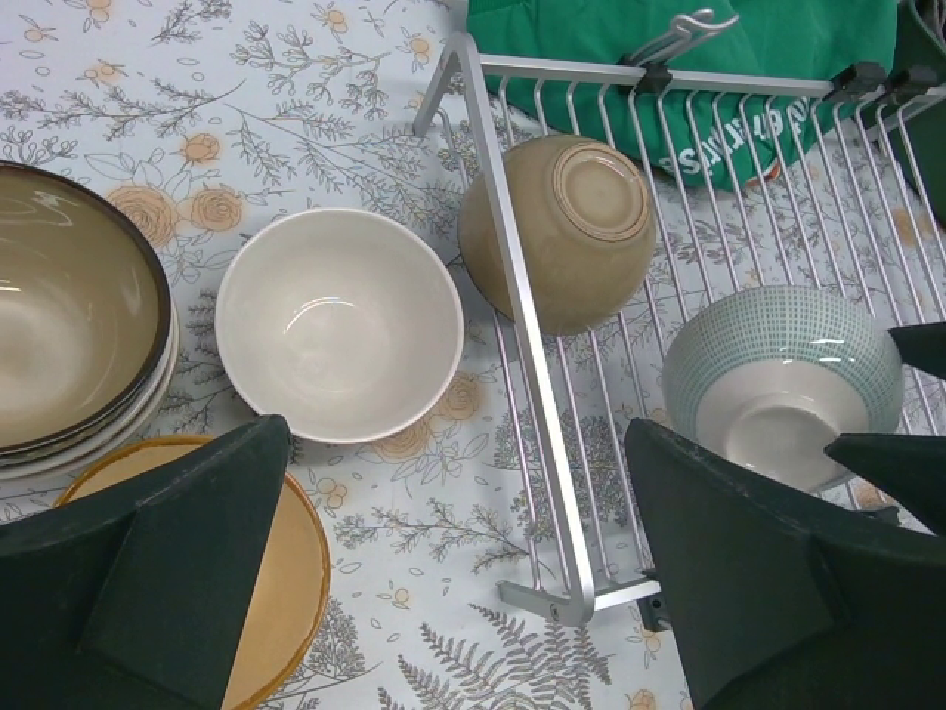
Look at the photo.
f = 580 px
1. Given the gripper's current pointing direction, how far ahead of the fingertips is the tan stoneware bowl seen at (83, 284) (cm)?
8.8
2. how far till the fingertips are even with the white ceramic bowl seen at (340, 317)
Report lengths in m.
0.144
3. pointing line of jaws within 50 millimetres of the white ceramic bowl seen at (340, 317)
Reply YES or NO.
NO.
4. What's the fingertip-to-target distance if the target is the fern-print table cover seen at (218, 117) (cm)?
28.9
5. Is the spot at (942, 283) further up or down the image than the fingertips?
Up.
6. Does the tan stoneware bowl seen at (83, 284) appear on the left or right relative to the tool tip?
left
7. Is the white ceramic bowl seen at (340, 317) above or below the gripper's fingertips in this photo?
Above.
